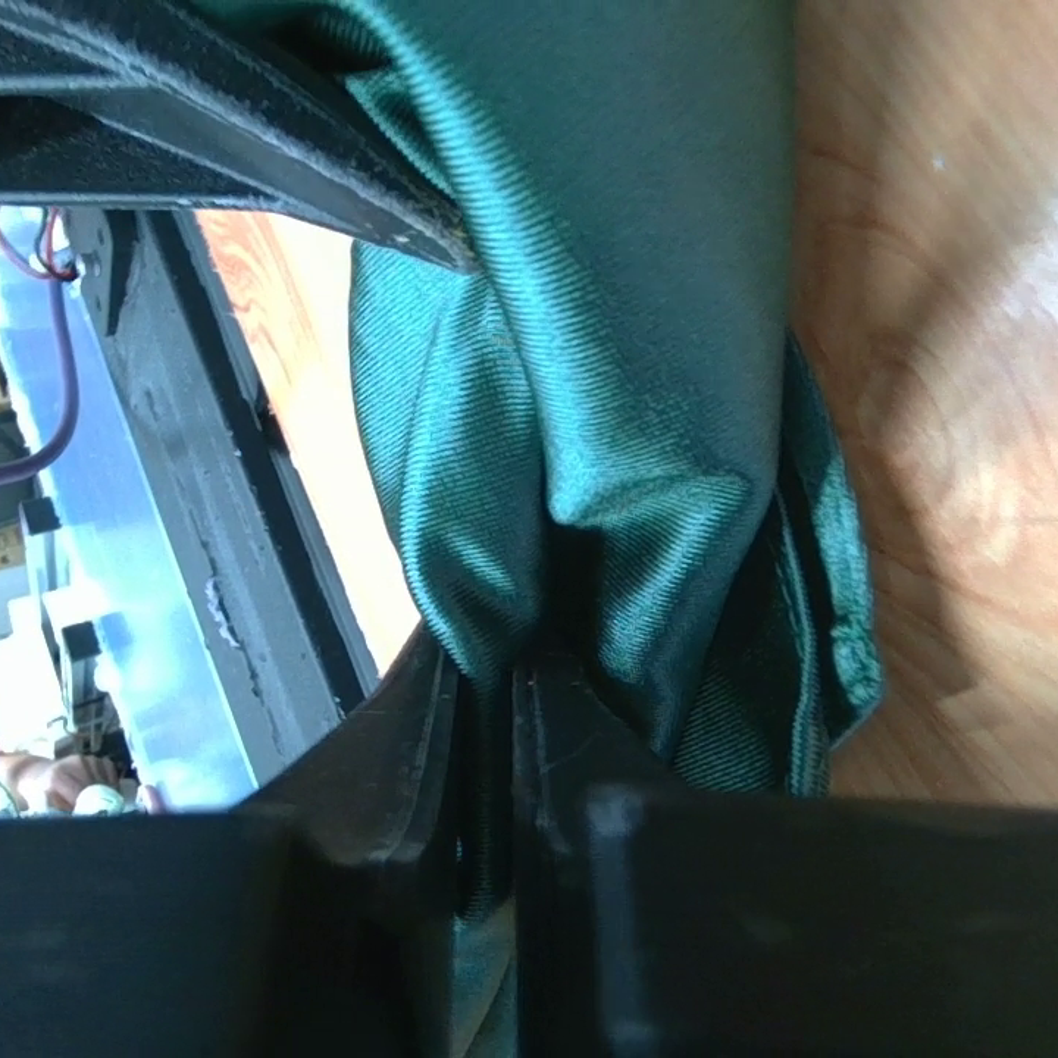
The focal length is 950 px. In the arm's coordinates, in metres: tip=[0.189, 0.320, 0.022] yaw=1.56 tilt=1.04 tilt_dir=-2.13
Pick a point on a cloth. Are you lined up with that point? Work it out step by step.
Cloth: at (619, 504)
Going straight down, the gripper lands at: (554, 609)
Gap right in the image ≈ 0.036 m
Gap up in the image ≈ 0.036 m
Image right, in the arm's axes = (cos(yaw), sin(yaw)) = (cos(1.56), sin(1.56)) = (0.011, 1.000)
Image up, in the arm's axes = (-sin(yaw), cos(yaw)) = (-1.000, 0.011)
Move = gap right × image right + gap up × image up = 0.036 × (0.011, 1.000) + 0.036 × (-1.000, 0.011) = (-0.036, 0.036) m
Target = tip + move = (0.189, 0.320) + (-0.036, 0.036) = (0.153, 0.356) m
Distance to move = √((-0.036)² + 0.036²) = 0.051 m
Lined up (within 0.02 m)? 0.051 ≥ 0.02, so no
